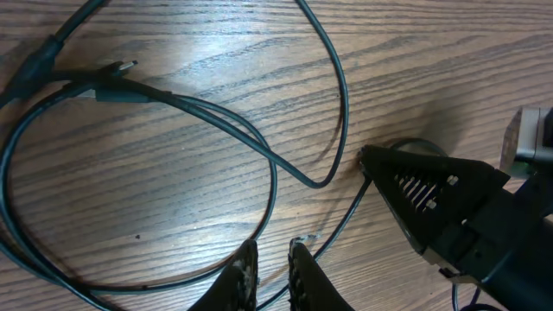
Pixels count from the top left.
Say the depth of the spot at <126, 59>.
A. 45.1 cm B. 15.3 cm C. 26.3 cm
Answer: B
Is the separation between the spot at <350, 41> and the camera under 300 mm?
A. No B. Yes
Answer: B
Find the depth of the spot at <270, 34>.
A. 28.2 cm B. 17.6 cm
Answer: B
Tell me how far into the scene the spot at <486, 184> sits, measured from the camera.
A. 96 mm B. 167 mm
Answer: B
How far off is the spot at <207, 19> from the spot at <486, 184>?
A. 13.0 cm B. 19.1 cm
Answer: B
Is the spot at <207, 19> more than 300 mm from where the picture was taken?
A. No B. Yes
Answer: A
